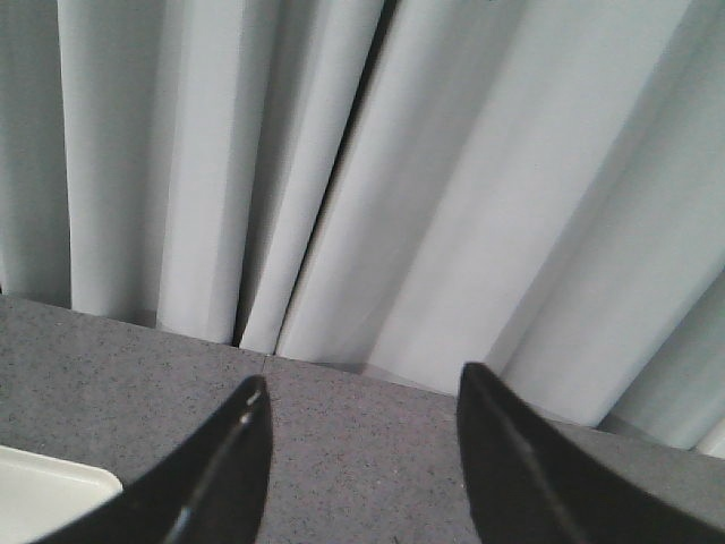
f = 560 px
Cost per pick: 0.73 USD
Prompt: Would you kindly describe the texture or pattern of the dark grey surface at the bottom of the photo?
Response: Finely speckled

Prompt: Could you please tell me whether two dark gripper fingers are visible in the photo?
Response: Yes, they are.

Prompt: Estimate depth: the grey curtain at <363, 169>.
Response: 517 millimeters

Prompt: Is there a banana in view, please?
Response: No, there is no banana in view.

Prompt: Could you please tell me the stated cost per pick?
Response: 0.73 USD

